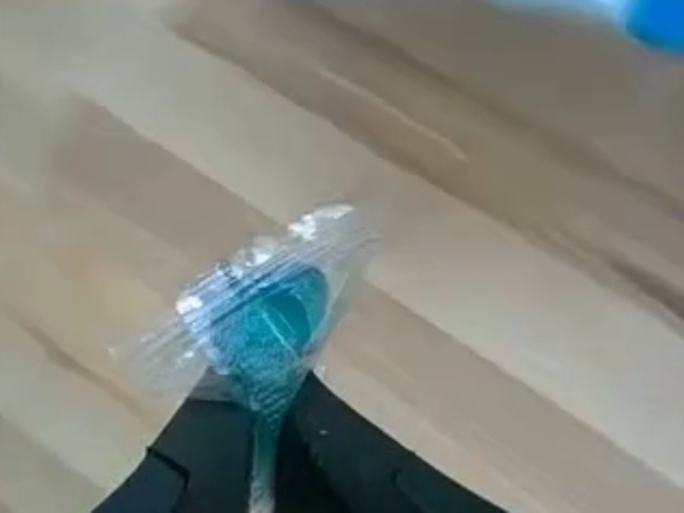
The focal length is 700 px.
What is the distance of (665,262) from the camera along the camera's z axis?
0.180 meters

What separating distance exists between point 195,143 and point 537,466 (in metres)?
0.131

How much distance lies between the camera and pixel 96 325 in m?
0.229

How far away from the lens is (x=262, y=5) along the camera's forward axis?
0.181m

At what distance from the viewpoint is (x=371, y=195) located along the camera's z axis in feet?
0.627

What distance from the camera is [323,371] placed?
21.3 centimetres

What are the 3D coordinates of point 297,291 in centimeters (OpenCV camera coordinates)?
(-0.7, 0.5, 10.1)

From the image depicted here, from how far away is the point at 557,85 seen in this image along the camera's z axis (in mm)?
172

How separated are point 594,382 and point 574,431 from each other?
0.052 feet

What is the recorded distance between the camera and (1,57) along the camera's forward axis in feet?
0.664

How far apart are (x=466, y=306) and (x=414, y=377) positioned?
27 millimetres

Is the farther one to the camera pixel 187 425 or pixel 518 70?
pixel 518 70

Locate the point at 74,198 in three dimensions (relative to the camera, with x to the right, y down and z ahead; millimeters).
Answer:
(-85, -19, 214)

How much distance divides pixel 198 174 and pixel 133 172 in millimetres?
22

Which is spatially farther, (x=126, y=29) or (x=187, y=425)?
(x=126, y=29)

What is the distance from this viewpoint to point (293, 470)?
8.7 cm

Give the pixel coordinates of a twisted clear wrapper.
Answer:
(260, 321)
